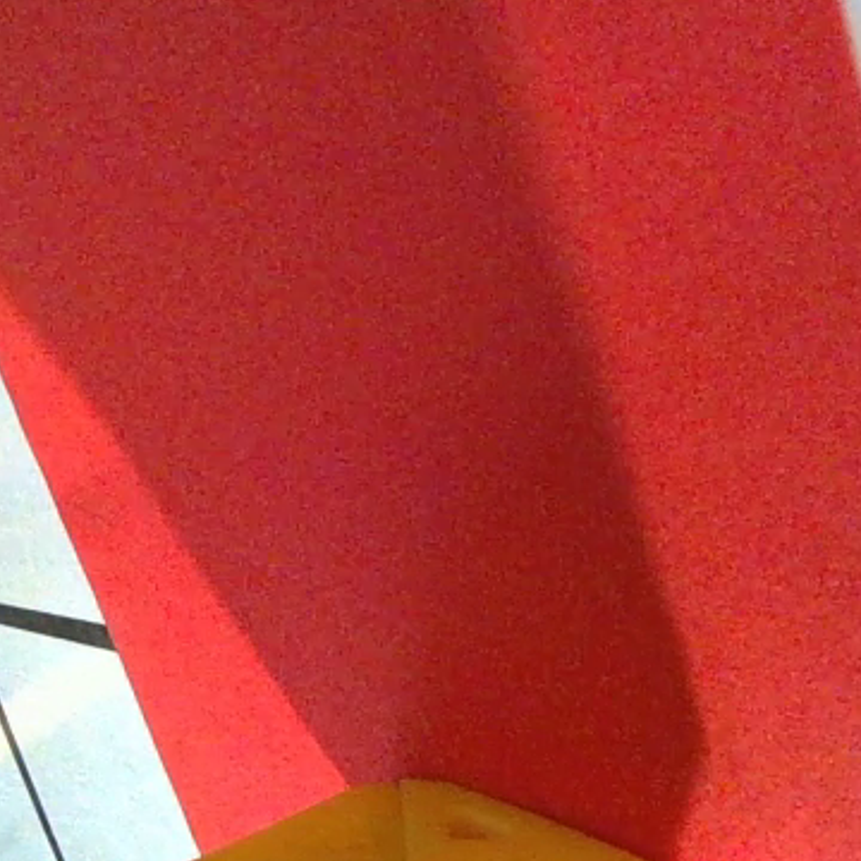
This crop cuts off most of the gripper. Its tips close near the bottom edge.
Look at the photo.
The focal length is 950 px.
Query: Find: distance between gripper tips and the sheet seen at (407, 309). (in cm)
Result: 5.3 cm
